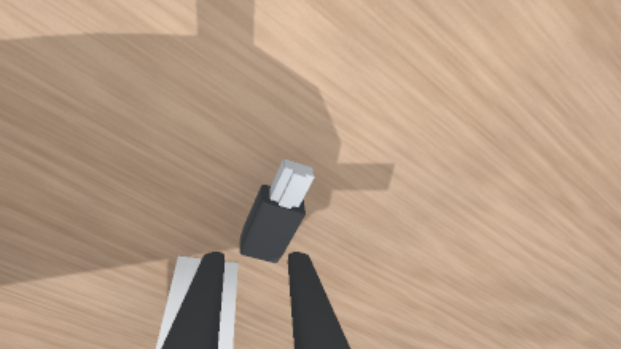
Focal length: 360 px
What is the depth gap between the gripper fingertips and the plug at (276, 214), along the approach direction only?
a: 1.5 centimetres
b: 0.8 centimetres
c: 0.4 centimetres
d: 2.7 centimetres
d
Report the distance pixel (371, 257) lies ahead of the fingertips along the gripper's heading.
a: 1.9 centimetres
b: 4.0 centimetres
b
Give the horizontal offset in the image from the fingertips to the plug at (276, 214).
right 0.7 centimetres
